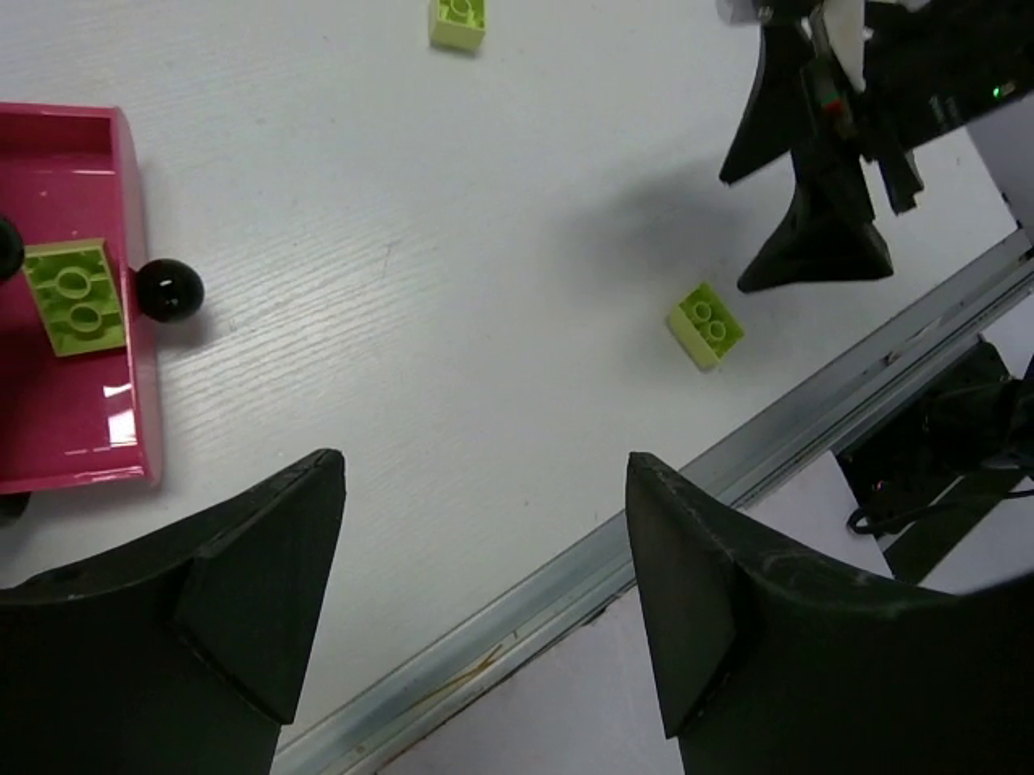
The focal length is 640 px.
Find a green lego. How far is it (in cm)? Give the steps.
Location: (73, 289)
Edges: (63, 243), (85, 352)
Apparent size = √((85 - 63)² + (352 - 243)²) = 111 px
Real size ≈ 5.1 cm
Depth = focal length · real size / apparent size = 640 · 5.1 / 111 = 29.4 cm
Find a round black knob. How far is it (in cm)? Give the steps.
Location: (170, 289)
Edges: (164, 258), (175, 320)
Apparent size = √((175 - 164)² + (320 - 258)²) = 63 px
Real size ≈ 2.9 cm
Depth = focal length · real size / apparent size = 640 · 2.9 / 63 = 29.5 cm
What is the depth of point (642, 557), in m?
0.128
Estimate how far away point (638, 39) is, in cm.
46.3
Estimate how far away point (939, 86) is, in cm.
26.7
